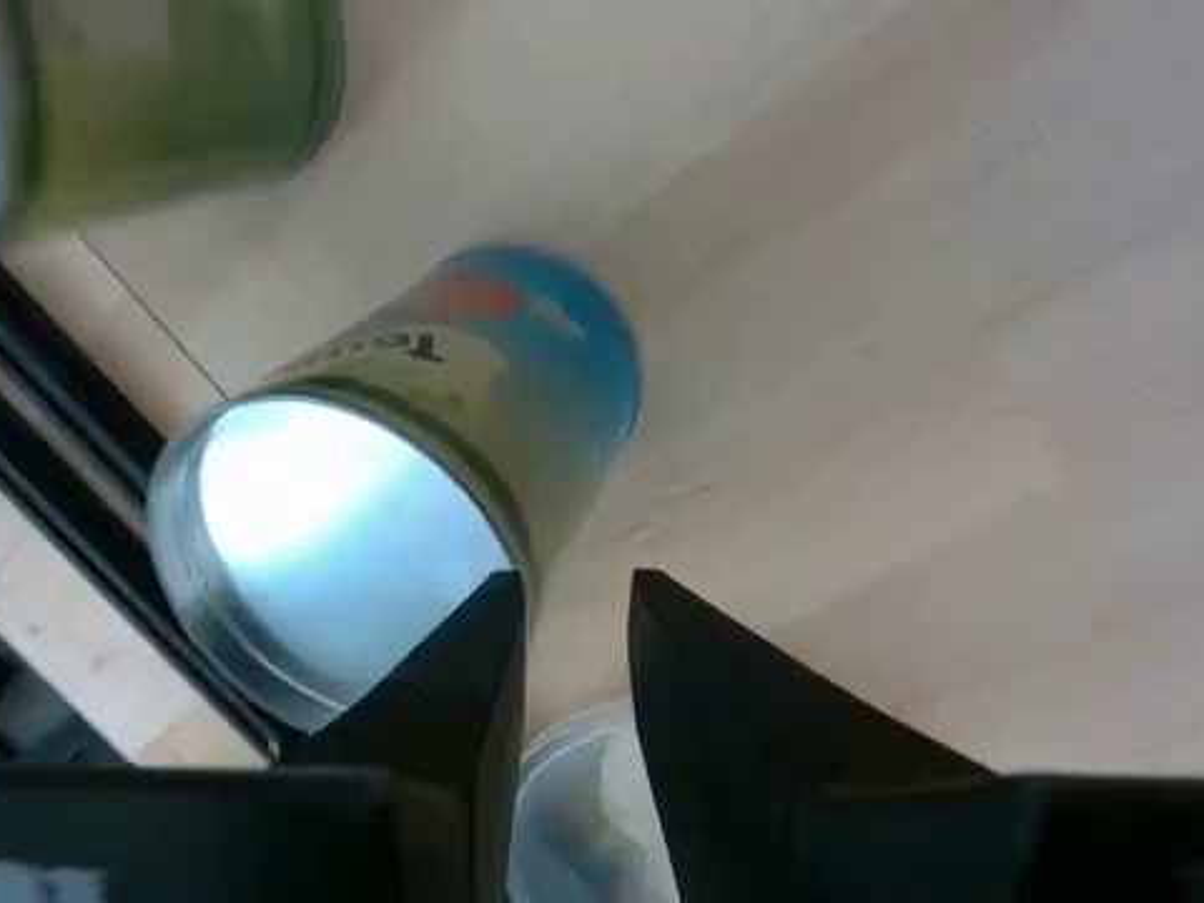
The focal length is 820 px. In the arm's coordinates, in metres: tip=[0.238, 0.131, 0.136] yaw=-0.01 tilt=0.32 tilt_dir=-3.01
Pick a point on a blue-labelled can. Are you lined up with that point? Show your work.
Blue-labelled can: pixel (415, 452)
Spot straight below the gripper: (685, 351)
Gap right in the image ≈ -0.026 m
Gap up in the image ≈ 0.014 m, after correcting for the viewing angle (in raw pixels, the point is below the landing spot)
Image right, in the arm's axes = (cos(yaw), sin(yaw)) = (cos(-0.01), sin(-0.01)) = (1.000, -0.010)
Image up, in the arm's axes = (-sin(yaw), cos(yaw)) = (0.010, 1.000)
Move = gap right × image right + gap up × image up = -0.026 × (1.000, -0.010) + 0.014 × (0.010, 1.000) = (-0.026, 0.014) m
Goal = tip + move = (0.238, 0.131) + (-0.026, 0.014) = (0.212, 0.145) m
Distance to move = √((-0.026)² + 0.014²) = 0.030 m
Lined up (within 0.02 m)? 0.030 ≥ 0.02, so no
